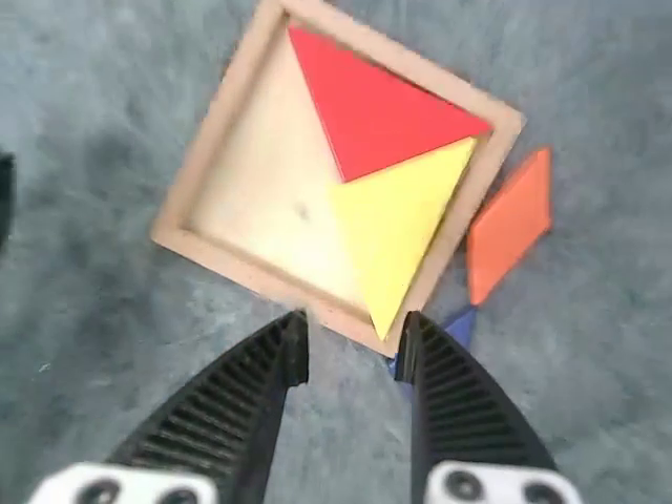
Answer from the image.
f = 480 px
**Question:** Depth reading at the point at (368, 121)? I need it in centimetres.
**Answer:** 20.6 centimeters.

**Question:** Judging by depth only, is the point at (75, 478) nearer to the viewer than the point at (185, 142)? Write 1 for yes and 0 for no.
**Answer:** 1

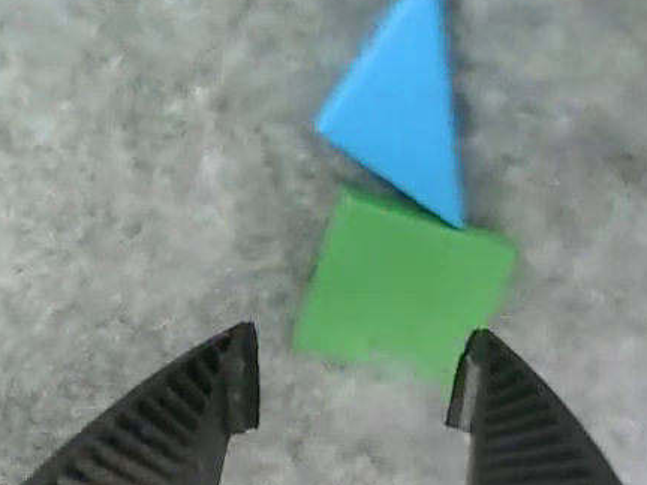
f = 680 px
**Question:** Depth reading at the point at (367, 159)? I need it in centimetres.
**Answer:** 12.7 centimeters.

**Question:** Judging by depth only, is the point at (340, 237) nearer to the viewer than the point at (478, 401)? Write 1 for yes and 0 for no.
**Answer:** 0

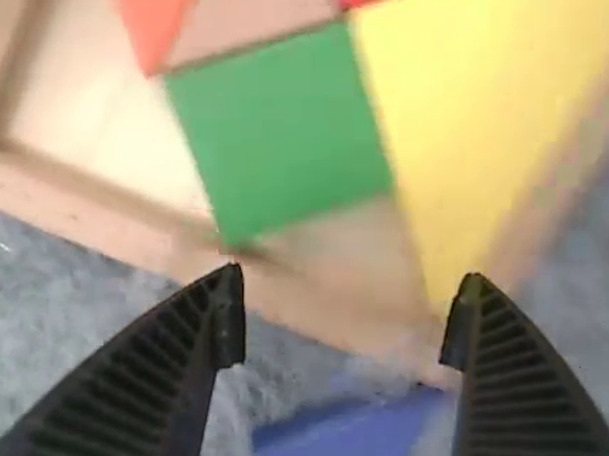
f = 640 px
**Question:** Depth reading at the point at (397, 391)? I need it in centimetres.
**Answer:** 15.3 centimeters.

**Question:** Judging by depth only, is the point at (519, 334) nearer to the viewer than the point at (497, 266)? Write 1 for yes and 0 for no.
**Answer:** 1

